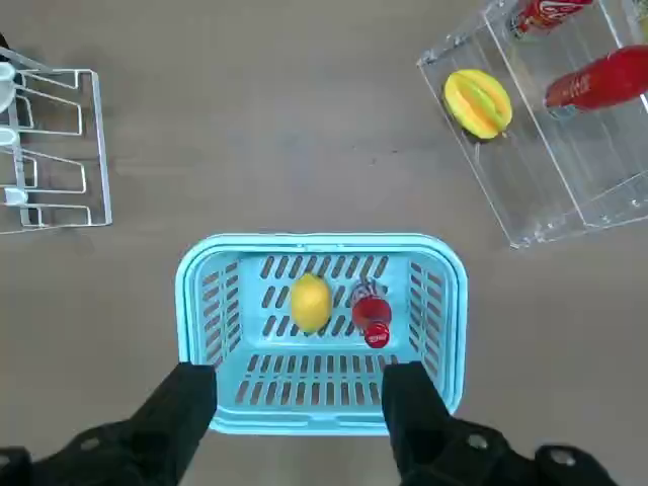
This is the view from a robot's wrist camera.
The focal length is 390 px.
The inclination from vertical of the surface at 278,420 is 25°.
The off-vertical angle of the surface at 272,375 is 5°.
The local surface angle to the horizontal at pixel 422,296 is 84°.
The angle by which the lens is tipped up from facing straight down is 7°.
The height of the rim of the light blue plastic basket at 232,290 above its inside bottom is 0.180 m.
